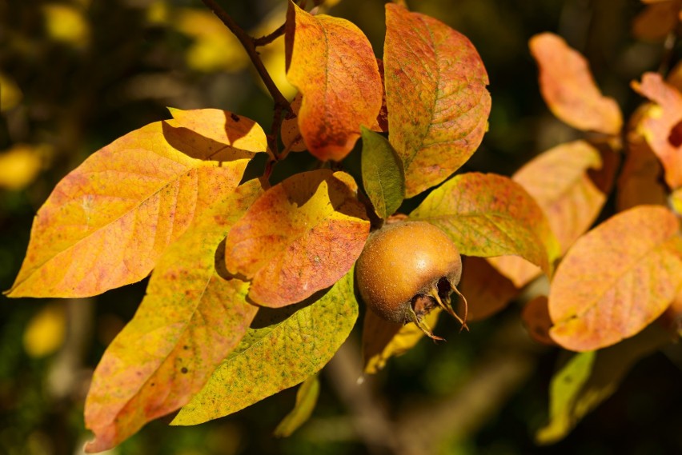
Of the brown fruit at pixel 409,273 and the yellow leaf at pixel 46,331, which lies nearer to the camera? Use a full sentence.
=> Comparing how far the brown fruit at pixel 409,273 and the yellow leaf at pixel 46,331 are from the camera, the nearer is the brown fruit.
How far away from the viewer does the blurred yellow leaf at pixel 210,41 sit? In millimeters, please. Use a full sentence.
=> The z-distance from the camera to the blurred yellow leaf at pixel 210,41 is 715 mm.
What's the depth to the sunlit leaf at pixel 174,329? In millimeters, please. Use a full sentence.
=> The camera depth at the sunlit leaf at pixel 174,329 is 322 mm.
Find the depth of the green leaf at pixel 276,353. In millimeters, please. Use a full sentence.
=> The distance from the camera to the green leaf at pixel 276,353 is 347 mm.
